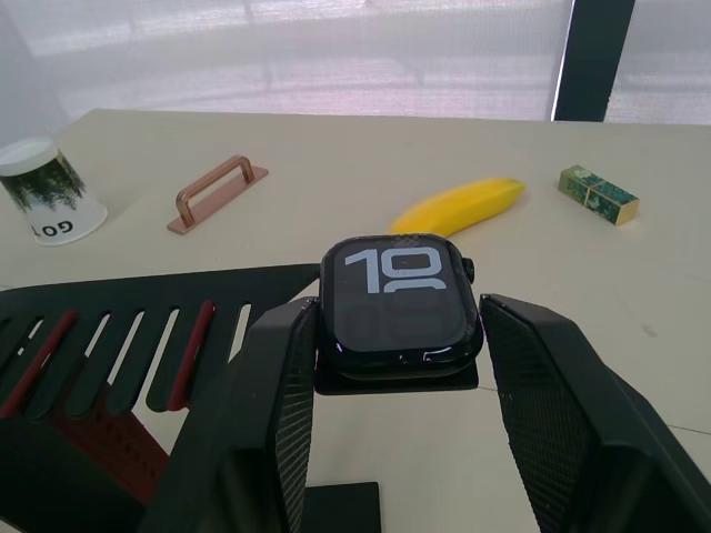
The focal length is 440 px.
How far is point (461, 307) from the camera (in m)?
0.10
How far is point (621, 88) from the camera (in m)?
0.62
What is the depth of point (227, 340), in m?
0.11
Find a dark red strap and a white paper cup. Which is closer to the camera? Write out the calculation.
Dark red strap: at (179, 394), depth ≈ 10.8 cm
White paper cup: at (40, 180), depth ≈ 43.1 cm
Compare the depths: 10.8 < 43.1
Closer: dark red strap
